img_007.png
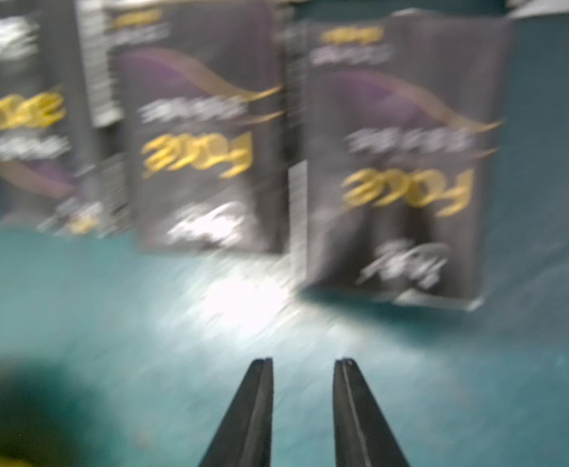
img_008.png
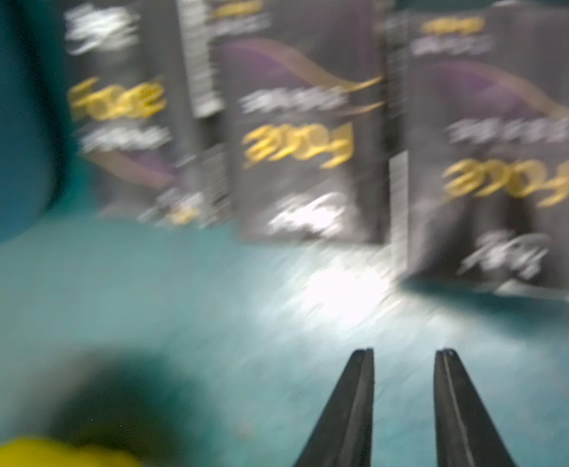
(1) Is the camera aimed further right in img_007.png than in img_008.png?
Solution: yes
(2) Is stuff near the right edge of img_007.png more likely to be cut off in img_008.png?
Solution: yes
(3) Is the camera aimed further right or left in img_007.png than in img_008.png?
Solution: right
